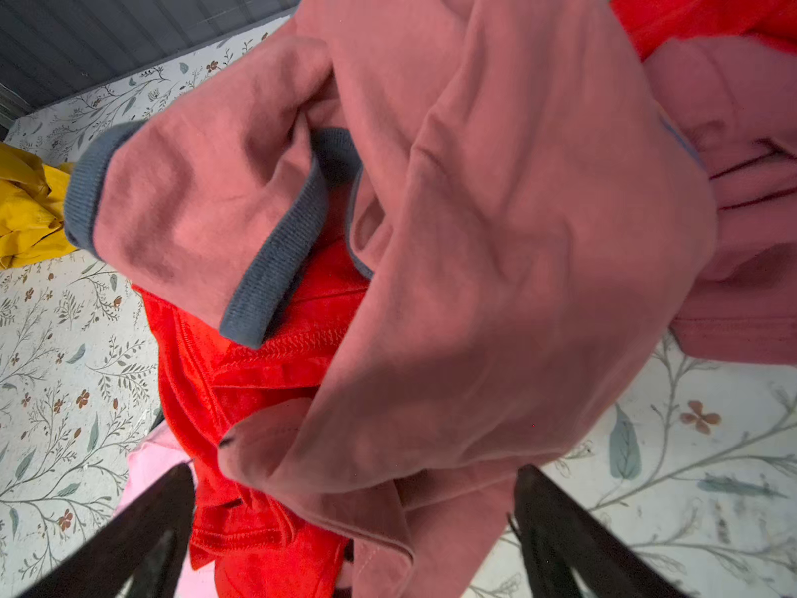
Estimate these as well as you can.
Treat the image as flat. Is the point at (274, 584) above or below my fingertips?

Below.

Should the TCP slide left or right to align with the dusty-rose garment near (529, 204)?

right

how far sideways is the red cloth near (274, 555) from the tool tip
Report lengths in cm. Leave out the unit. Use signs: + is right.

-4.0

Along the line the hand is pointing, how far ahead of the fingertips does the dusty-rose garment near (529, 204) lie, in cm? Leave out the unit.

6.1

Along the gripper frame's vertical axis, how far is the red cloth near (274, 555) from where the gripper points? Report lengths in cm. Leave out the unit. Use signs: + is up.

-9.9

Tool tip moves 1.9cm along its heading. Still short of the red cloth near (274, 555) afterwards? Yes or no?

Yes.

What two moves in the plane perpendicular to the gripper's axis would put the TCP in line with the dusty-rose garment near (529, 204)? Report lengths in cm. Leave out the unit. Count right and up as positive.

(6.5, 5.9)

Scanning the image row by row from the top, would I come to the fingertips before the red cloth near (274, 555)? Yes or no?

Yes.

